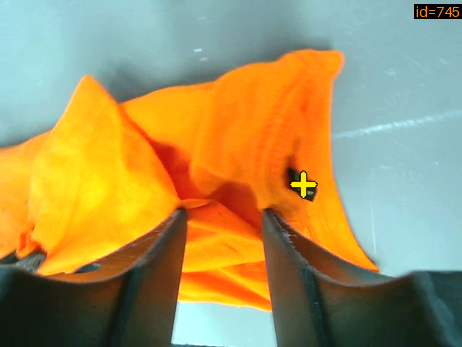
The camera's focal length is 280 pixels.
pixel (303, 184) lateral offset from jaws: Right: 4.4 cm
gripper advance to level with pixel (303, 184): 1.6 cm
